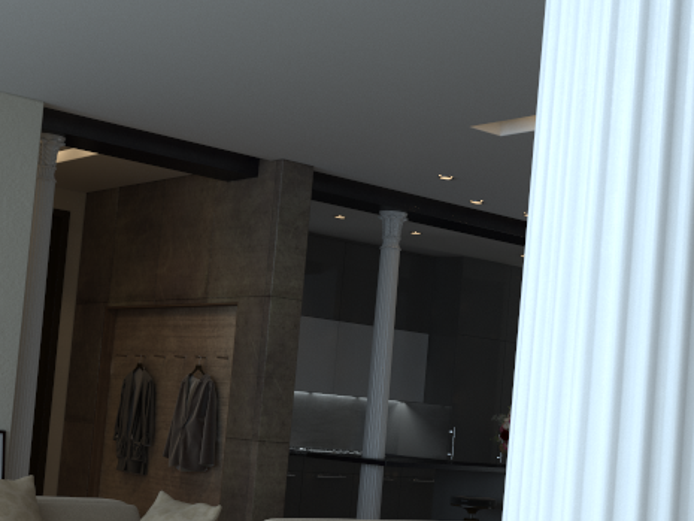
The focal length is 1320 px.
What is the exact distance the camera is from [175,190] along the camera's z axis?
34.4 ft

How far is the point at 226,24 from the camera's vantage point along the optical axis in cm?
631

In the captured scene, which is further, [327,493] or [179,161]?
[327,493]

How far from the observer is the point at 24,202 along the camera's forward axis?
8.18m

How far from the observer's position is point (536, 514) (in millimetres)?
889

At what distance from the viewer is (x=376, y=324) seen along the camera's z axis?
10454 mm

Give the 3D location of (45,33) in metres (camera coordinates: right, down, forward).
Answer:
(-1.49, -1.12, 6.77)

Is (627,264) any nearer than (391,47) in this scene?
Yes

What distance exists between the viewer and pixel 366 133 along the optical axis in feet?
27.3

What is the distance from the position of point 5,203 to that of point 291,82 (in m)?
2.04

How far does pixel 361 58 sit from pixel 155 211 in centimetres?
437

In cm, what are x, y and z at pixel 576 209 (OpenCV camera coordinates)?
(16, -3, 90)

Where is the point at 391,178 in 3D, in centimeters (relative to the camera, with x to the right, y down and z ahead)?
(33, -60, 971)

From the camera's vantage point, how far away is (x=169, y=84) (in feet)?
24.8

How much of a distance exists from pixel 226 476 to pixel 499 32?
4.50 metres

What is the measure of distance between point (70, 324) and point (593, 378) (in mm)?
10944

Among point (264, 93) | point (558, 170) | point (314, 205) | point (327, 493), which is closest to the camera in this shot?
point (558, 170)

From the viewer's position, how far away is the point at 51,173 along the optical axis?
346 inches

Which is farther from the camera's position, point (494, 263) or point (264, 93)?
point (494, 263)

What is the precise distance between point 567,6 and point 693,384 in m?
0.28

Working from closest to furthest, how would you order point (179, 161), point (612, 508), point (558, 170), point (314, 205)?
point (612, 508) < point (558, 170) < point (179, 161) < point (314, 205)

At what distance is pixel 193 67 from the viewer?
281 inches

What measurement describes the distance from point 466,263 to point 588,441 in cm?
1268
